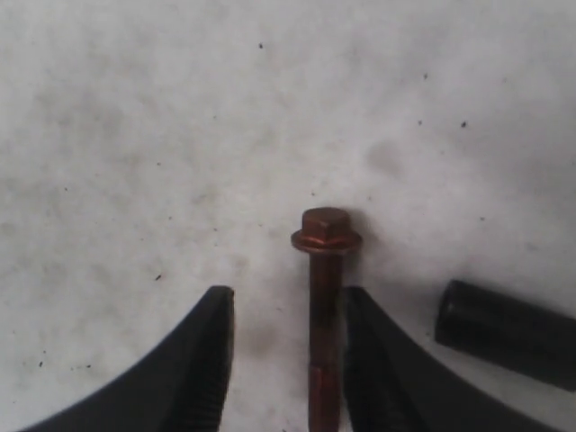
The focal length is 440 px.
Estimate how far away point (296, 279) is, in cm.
14.3
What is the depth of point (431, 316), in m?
0.130
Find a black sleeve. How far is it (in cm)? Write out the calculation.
Pixel: (504, 336)
Edge pixels: (501, 366), (524, 300)
Size in pixels = √((524 − 501)² + (366 − 300)²) = 70 px
Actual size ≈ 1.8 cm
Distance = focal length × actual size / size in pixels = 440 × 1.8 / 70 = 11.3 cm
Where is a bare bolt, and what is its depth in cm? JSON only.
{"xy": [324, 307], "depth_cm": 12.9}
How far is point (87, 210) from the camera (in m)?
0.167
